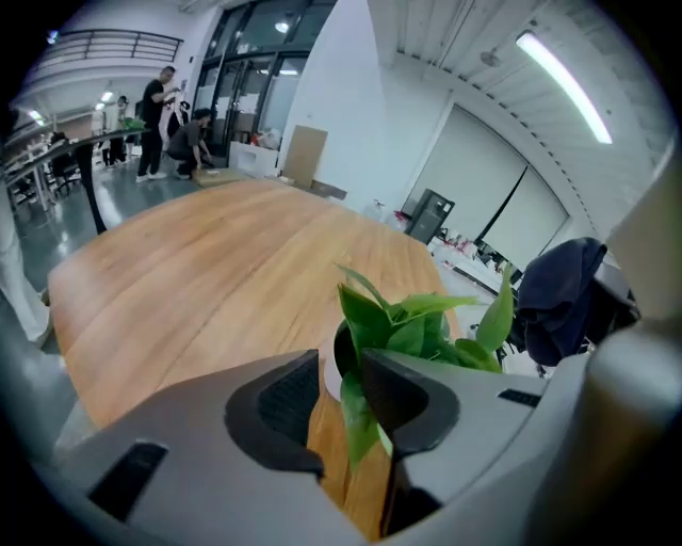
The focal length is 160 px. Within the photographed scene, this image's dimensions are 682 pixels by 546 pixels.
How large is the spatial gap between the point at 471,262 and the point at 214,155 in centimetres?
626.4

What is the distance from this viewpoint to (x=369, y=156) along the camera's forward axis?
2300mm

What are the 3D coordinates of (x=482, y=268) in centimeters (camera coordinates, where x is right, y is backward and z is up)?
(292.1, -272.0, 8.8)

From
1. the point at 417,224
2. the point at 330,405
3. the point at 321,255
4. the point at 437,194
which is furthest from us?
the point at 417,224

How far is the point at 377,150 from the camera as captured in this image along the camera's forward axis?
2.23 metres

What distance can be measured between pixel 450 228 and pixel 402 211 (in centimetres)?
104.5

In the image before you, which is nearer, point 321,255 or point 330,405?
point 330,405

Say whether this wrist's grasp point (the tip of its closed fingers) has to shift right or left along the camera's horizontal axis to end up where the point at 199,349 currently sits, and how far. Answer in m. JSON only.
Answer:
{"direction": "left", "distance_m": 0.207}

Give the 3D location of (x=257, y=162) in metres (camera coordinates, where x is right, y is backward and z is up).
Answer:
(-1.383, -2.184, 1.815)

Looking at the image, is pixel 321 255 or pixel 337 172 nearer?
pixel 321 255

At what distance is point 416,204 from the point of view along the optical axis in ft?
8.73

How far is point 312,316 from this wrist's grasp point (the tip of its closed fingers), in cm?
18.8

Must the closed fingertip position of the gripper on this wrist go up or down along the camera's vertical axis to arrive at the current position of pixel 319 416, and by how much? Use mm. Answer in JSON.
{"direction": "down", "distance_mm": 136}

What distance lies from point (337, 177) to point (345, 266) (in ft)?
8.86

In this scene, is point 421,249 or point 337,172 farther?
point 337,172

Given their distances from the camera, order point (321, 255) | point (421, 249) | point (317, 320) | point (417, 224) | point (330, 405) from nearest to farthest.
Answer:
point (330, 405)
point (317, 320)
point (321, 255)
point (421, 249)
point (417, 224)

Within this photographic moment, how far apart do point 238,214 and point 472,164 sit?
3501 mm

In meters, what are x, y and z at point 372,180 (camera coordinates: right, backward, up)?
(0.532, -2.511, 1.567)

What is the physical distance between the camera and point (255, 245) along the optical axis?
1.236 ft

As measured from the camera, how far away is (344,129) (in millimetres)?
2119

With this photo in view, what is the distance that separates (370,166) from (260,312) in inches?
113.58

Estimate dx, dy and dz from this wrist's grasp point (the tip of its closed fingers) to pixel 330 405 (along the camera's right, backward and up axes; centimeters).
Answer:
(-2.2, -7.4, -13.0)

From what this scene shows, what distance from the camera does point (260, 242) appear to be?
1.284 feet

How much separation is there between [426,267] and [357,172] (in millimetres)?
2512

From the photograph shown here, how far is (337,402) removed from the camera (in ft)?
0.62

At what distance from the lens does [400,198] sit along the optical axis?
8.466 ft

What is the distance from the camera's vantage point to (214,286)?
0.25m
